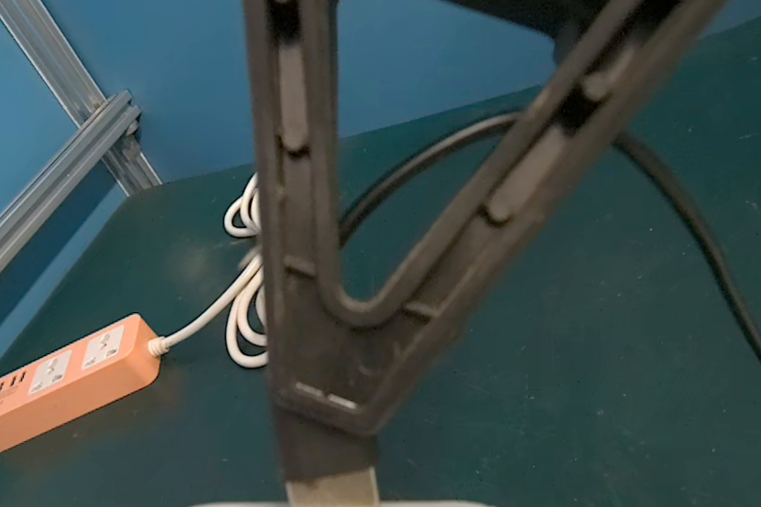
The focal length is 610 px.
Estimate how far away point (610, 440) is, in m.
0.28
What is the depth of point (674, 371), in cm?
28.4
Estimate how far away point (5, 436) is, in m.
0.46
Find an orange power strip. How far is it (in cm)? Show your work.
Location: (103, 367)
Edges: (48, 355), (77, 416)
Apparent span = √((77 − 48)² + (416 − 355)²) = 68 px
Real span ≈ 5.2 cm
Distance from the camera = focal length × real span / apparent span = 610 × 5.2 / 68 = 46.6 cm
